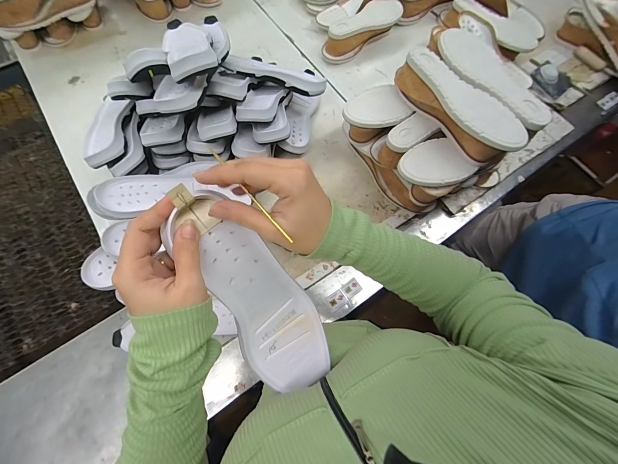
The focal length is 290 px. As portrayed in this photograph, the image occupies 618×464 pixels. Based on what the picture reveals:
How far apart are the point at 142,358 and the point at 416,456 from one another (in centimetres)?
20.7

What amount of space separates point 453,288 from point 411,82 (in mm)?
400

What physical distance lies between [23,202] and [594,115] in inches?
56.30

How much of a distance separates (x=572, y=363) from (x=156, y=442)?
12.62 inches

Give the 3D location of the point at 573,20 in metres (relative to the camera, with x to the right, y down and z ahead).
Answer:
(0.744, -0.595, 0.805)

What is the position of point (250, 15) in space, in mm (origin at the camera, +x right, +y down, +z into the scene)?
(-175, -643, 855)

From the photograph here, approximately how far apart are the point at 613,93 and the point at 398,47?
1.933 feet

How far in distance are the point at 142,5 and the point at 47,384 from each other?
0.955 meters

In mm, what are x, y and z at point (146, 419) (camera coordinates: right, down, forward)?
(-129, 149, 228)

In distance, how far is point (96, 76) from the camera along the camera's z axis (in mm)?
763

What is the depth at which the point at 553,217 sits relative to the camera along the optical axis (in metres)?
0.597

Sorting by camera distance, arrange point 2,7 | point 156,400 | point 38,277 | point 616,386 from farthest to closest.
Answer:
point 2,7
point 38,277
point 156,400
point 616,386

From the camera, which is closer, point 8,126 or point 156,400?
point 156,400

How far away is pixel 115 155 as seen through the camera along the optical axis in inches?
21.60

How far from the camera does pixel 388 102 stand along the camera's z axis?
569 millimetres

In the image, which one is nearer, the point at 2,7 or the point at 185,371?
the point at 185,371

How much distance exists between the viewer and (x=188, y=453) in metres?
0.264

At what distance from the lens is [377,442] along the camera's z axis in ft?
0.638

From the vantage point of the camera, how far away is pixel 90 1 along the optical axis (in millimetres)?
747

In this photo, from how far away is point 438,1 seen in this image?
32.83 inches

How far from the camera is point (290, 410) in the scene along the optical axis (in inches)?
9.67

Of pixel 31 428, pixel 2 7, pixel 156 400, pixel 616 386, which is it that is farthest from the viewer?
pixel 2 7

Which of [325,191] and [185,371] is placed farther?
[325,191]
